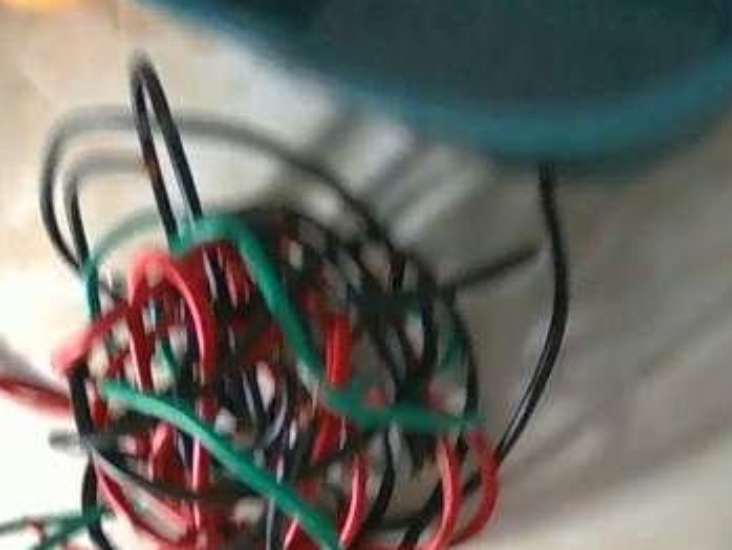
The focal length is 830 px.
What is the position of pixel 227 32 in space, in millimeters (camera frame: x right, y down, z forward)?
(-30, -51, 180)

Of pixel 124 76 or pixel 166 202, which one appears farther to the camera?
pixel 124 76

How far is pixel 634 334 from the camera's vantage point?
19.3 centimetres

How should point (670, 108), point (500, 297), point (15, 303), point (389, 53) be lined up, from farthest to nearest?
point (15, 303) > point (389, 53) > point (500, 297) > point (670, 108)

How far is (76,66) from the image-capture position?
0.26 metres

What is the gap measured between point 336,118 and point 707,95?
0.360 ft

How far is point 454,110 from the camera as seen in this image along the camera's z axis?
0.516 ft

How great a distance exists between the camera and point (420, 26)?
8.79 inches

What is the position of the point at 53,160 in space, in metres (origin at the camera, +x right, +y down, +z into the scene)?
(-0.095, -0.035, 0.251)

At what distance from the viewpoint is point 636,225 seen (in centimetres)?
19.8

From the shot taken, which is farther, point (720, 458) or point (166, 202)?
point (166, 202)

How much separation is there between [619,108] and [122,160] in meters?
0.15

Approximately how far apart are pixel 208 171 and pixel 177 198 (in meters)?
0.01

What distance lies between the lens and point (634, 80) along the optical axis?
0.20m

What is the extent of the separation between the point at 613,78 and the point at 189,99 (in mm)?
115

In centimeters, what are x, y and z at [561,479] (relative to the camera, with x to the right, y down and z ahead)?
(4.5, 4.8, 19.1)

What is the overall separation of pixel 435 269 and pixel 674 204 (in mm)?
57

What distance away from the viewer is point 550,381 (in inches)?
7.72

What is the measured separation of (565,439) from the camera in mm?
192

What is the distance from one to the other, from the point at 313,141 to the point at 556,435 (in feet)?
0.33

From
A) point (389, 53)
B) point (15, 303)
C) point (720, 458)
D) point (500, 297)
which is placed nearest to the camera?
point (720, 458)

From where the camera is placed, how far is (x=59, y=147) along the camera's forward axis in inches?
9.96

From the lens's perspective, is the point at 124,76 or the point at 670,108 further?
the point at 124,76
